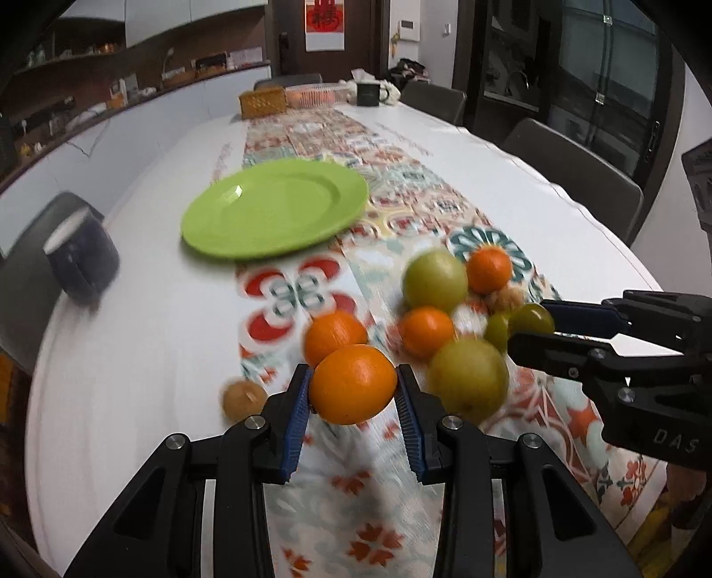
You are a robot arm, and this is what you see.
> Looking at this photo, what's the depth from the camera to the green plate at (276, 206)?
About 29.4cm from the camera.
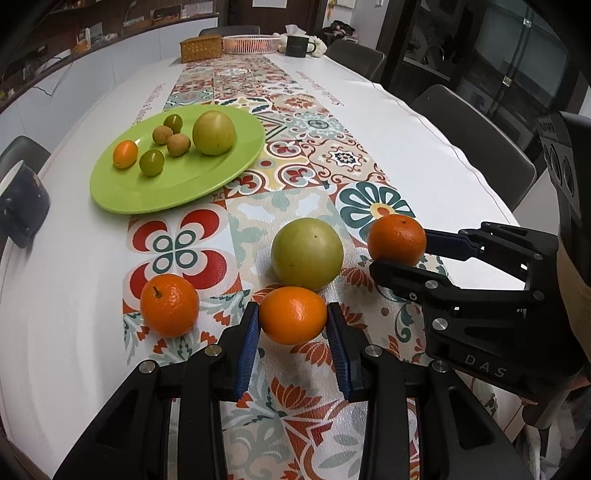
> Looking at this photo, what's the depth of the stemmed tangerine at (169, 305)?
About 11.3cm from the camera.
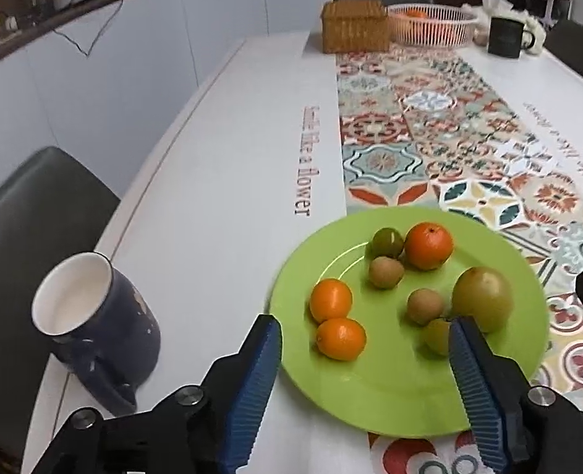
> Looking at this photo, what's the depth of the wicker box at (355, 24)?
About 75.5cm from the camera.
